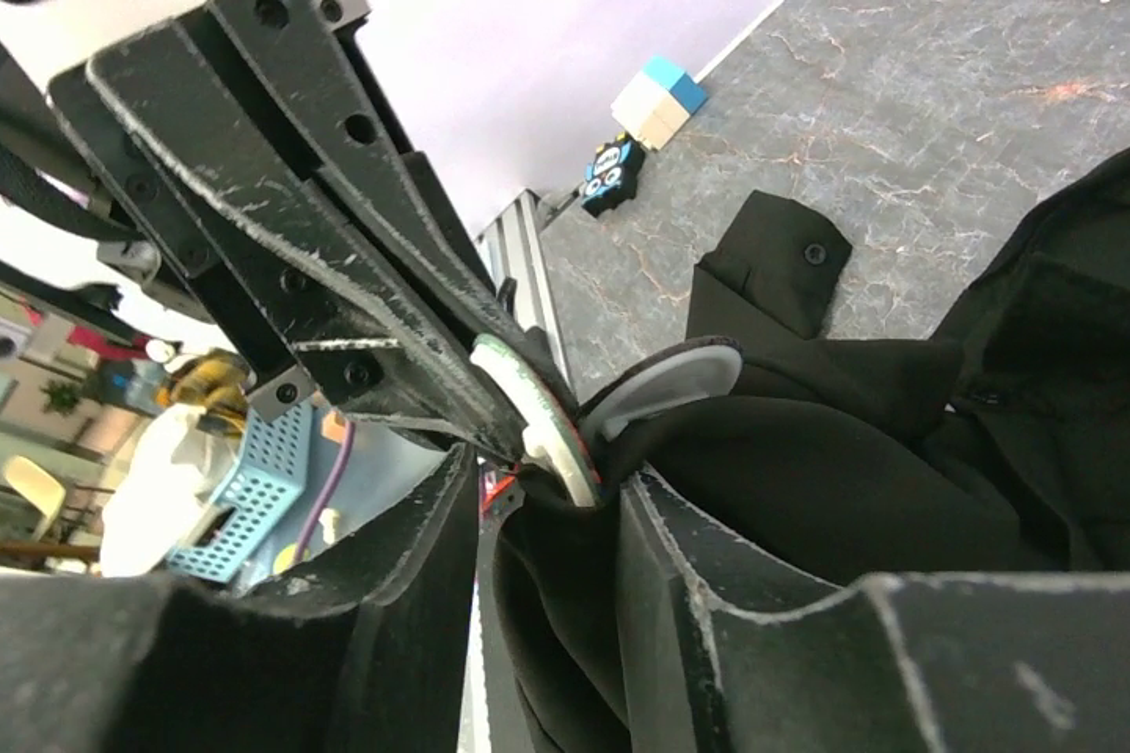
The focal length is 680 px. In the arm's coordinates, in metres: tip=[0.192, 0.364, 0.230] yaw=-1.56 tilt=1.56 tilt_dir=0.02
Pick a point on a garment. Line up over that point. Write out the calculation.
Garment: pixel (998, 446)
Spot straight below the gripper: (541, 454)
Offset right in the picture ≈ 0.067 m
Offset up in the picture ≈ 0.053 m
Picture right, in the arm's axes = (cos(yaw), sin(yaw)) = (cos(-1.56), sin(-1.56)) = (0.011, -1.000)
Picture up, in the arm's axes = (-sin(yaw), cos(yaw)) = (1.000, 0.011)
Move = offset right · picture right + offset up · picture up = 0.067 · (0.011, -1.000) + 0.053 · (1.000, 0.011) = (0.054, -0.066) m
New position = tip + move = (0.192, 0.364) + (0.054, -0.066) = (0.246, 0.298) m
Distance to move = √(0.054² + (-0.066)²) = 0.085 m
Lined up before the move (within 0.02 m)? 0.085 ≥ 0.02, so no
